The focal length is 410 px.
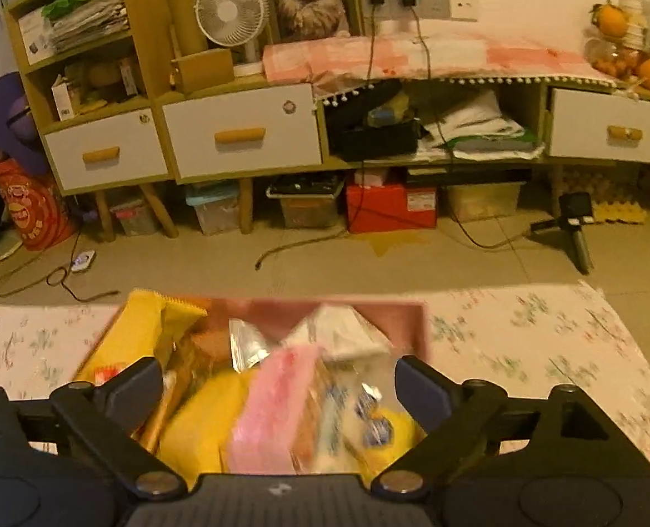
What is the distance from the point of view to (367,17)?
964 millimetres

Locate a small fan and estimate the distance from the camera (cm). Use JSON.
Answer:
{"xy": [231, 10], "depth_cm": 84.2}

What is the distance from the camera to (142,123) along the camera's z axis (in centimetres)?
89.8

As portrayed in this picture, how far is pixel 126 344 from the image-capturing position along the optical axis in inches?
10.15

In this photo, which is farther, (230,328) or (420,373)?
(230,328)

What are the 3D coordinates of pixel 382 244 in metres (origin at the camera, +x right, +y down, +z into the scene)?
(0.142, -0.047, 1.013)

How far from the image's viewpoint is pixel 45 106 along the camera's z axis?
89.7cm

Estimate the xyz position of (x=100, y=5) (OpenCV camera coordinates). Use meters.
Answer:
(-0.498, -0.605, 0.715)

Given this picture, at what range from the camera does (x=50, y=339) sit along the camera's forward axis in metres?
0.36

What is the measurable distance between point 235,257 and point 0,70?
1.17m

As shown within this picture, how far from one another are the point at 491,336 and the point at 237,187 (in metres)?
0.84

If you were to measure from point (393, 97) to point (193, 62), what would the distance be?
453 millimetres

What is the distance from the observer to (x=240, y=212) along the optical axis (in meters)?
1.08

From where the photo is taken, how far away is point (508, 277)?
86.1cm

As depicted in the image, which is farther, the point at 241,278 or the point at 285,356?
the point at 241,278

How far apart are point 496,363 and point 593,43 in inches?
45.12

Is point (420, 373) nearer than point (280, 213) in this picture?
Yes

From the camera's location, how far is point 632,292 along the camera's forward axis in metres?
0.77
